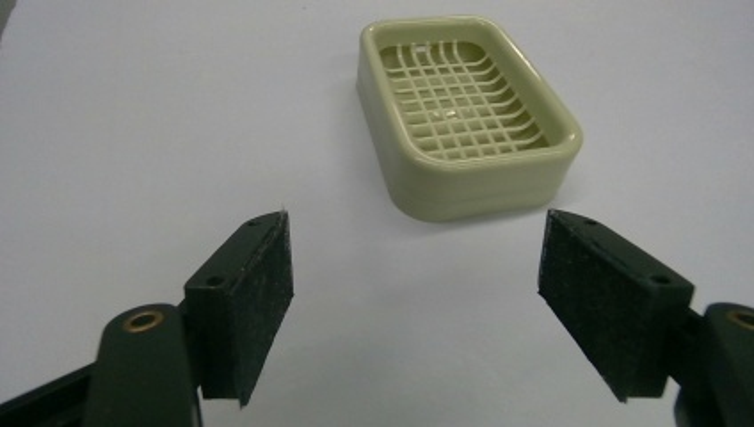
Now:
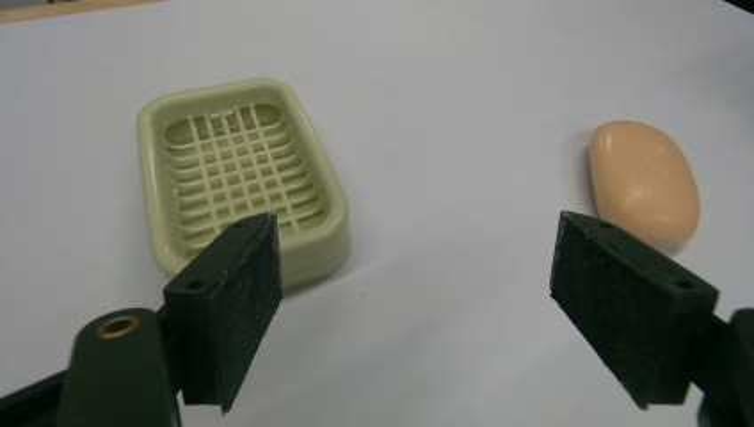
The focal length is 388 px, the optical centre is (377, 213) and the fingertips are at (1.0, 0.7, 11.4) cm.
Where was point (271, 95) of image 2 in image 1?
[477, 32]
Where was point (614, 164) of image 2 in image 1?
out of view
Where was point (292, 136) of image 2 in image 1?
[501, 72]
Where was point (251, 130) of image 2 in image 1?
[455, 64]
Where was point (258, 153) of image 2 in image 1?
[466, 85]
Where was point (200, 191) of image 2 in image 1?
[417, 108]
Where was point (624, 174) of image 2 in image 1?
out of view
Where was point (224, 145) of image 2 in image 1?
[432, 74]
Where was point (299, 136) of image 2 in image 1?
[515, 69]
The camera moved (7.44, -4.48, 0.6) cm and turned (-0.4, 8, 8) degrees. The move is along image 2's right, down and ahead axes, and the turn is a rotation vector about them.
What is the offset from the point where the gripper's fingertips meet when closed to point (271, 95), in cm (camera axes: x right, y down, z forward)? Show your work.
Same point in image 1: (477, 32)
Lens distortion: small
Without the rotation = (477, 32) rotated by (0.4, -8, -8) degrees = (396, 24)
Shift in x = 396 − 271 = 125 px
Pixels from centre = 396 − 377 = 19 px
Depth = (focal length × move right − pixels from centre × move ahead) / shift = (388 × 7.44 − 19 × 0.6) / 125 = (2886.72 − 11.4) / 125 = 2875.32 / 125 = 23.0 cm
Right of the camera = (x − centre x) × depth / focal length = (271 − 377) × 23.0 / 388 = -6.3 cm
Down from the camera = (y − centre y) × depth / focal length = (95 − 213) × 23.0 / 388 = -7.0 cm
From the fingertips = (right, down, depth) − fingertips = (-6.3, -7.0, 23.0) − (1.0, 0.7, 11.4) = (-7.3, -7.7, 11.6) cm
If I closed now, would that point be between the fingertips? no
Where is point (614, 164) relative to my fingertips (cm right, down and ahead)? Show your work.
Same point in image 1: out of view, so can't triangulate
Depth by eye ≈ 22.1 cm
Right of the camera ≈ 13.7 cm
Down from the camera ≈ -2.8 cm
From the fingertips = (right, down, depth) − fingertips = (13.7, -2.8, 22.1) − (1.0, 0.7, 11.4) = (12.7, -3.5, 10.7) cm
If I closed now, would that point be between the fingertips? no
